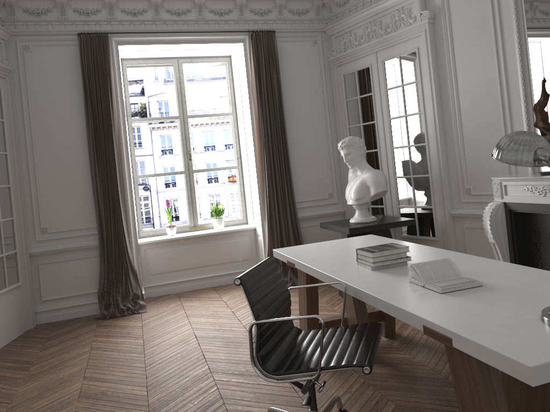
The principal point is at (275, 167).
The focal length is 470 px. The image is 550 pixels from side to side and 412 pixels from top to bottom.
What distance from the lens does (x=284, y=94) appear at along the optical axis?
6.03 metres

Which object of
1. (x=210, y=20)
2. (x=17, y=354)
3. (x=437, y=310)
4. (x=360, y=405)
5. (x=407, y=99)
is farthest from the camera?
(x=210, y=20)

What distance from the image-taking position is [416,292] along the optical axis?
7.34ft

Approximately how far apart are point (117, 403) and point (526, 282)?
8.31ft

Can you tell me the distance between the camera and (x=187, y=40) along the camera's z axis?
568cm

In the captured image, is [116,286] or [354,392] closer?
[354,392]

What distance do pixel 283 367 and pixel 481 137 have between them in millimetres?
3288

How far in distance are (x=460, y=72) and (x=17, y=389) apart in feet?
15.1

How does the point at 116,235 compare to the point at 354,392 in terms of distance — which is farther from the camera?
the point at 116,235

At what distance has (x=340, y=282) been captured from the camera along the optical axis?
2.51 m

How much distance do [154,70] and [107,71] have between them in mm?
3820

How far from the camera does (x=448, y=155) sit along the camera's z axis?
190 inches

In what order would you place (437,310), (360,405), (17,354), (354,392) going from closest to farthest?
(437,310) → (360,405) → (354,392) → (17,354)

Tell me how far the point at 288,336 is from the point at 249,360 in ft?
4.12

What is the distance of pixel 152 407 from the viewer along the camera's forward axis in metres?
2.94

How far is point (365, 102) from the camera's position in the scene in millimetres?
5685

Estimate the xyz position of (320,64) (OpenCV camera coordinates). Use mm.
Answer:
(598, -1342, 6187)

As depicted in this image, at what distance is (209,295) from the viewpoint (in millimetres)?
5576

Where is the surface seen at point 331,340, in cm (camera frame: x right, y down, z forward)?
(28, 85, 231)

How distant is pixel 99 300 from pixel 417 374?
3578mm

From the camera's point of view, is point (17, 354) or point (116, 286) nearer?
point (17, 354)

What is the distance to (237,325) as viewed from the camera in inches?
172

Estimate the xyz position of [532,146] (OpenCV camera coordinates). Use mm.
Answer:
(971, -81, 1793)
